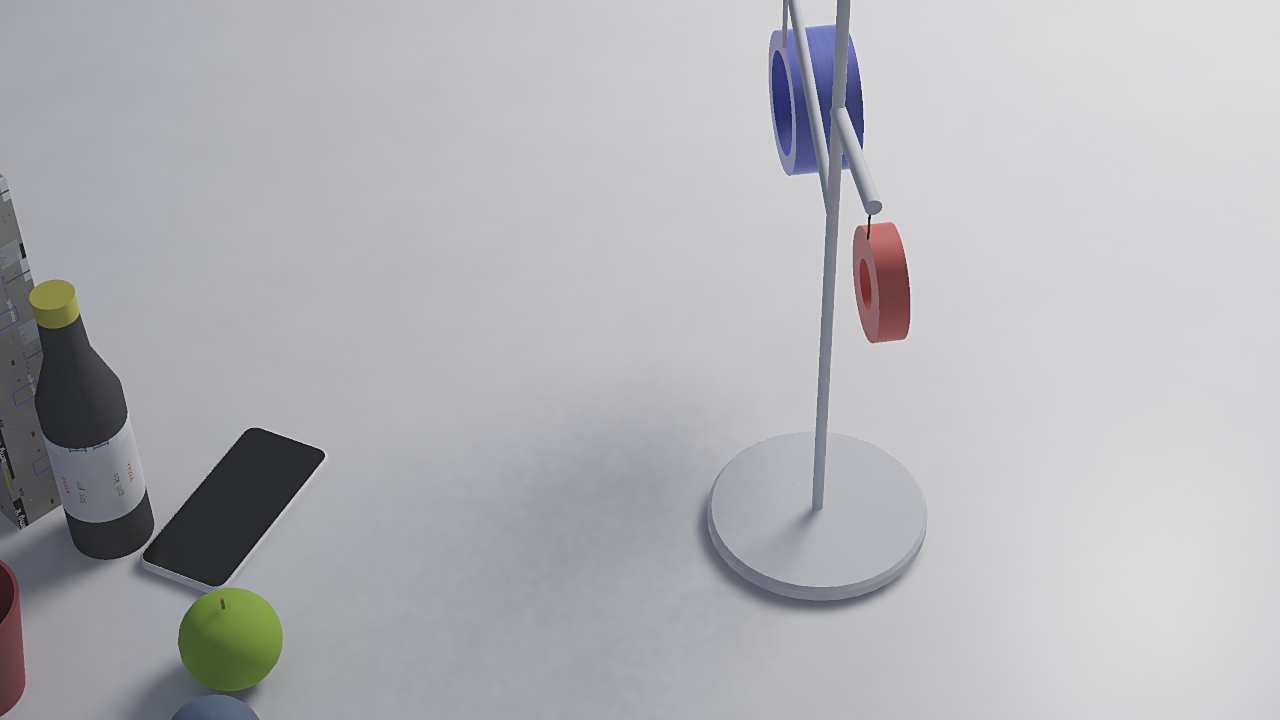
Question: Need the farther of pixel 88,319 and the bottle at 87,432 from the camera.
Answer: Pixel 88,319

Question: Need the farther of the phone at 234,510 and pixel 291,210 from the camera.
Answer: Pixel 291,210

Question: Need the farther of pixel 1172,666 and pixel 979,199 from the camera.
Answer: Pixel 979,199

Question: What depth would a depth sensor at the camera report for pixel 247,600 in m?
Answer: Roughly 1.55 m

